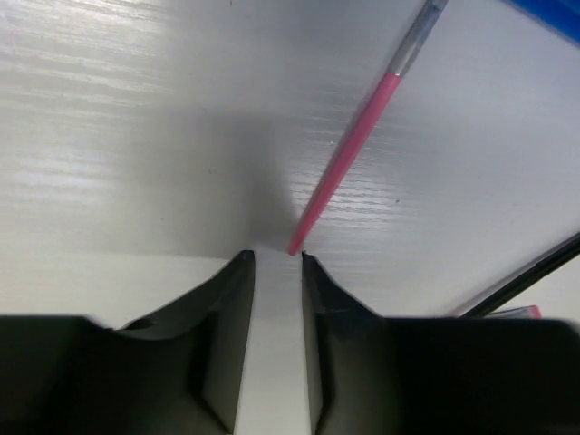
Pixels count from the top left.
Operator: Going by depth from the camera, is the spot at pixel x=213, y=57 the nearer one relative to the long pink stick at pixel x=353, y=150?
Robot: yep
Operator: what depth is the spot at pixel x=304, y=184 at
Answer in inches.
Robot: Looks like 5.4 inches.
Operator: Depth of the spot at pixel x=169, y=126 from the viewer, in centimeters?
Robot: 11.7 centimeters or so.
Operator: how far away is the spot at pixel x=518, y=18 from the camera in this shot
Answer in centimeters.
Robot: Maybe 12.0 centimeters.
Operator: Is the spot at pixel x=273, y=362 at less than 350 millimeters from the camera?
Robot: yep
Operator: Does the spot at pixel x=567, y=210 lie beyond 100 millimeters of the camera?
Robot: yep
